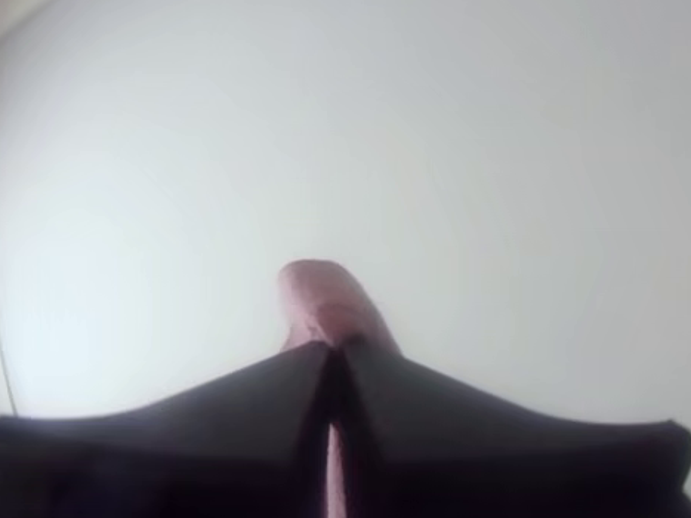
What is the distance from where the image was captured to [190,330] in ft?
2.528

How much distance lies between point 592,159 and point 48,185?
989 mm

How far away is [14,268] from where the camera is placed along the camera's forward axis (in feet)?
3.325

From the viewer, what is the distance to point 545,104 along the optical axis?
53.7cm

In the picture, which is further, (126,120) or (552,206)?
(126,120)

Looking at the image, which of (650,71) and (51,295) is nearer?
(650,71)

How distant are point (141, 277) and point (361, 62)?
1.647ft

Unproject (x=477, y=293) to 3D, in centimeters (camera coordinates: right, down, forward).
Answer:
(15.5, 4.2, 58.7)

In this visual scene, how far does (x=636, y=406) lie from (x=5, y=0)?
160.7 centimetres

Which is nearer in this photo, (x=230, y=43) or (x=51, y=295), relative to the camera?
(x=230, y=43)

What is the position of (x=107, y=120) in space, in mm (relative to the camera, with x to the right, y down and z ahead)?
(-436, -246, 831)

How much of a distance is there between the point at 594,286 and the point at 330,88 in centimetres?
41.5

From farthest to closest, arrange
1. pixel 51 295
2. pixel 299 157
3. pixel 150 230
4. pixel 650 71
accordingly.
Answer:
pixel 51 295
pixel 150 230
pixel 299 157
pixel 650 71

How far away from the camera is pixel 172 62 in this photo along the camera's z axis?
758 millimetres

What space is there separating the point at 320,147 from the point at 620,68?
394 millimetres

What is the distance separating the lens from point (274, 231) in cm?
69.4

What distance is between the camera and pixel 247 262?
2.350ft

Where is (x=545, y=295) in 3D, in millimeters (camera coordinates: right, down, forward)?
(229, 45, 554)

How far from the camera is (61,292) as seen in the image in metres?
0.924

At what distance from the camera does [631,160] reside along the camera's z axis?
50.4 cm

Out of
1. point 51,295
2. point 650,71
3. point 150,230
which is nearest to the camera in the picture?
point 650,71

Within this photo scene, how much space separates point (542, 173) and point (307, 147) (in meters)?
0.306

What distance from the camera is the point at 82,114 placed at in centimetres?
86.6
